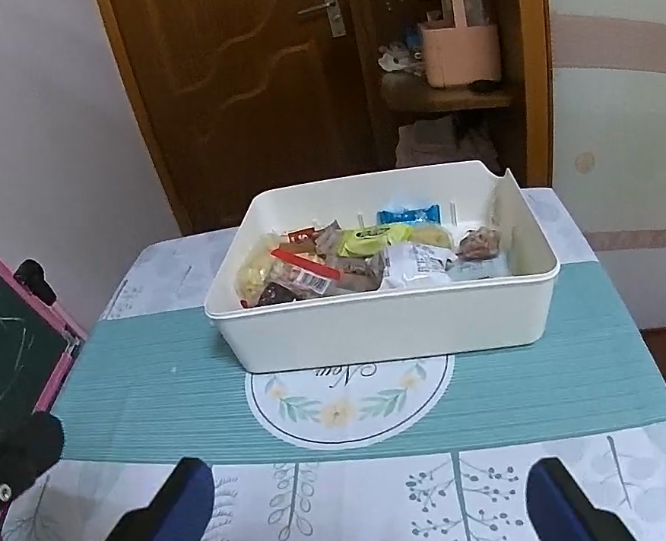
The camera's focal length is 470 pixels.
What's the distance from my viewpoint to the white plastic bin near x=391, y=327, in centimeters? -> 39.1 centimeters
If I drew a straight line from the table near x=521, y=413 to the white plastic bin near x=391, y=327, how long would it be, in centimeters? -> 13.2 centimeters
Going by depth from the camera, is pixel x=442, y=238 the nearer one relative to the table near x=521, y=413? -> no
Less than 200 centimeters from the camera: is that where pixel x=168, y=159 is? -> yes
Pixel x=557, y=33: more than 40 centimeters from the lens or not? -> yes
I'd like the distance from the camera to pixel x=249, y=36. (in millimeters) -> 1411 millimeters
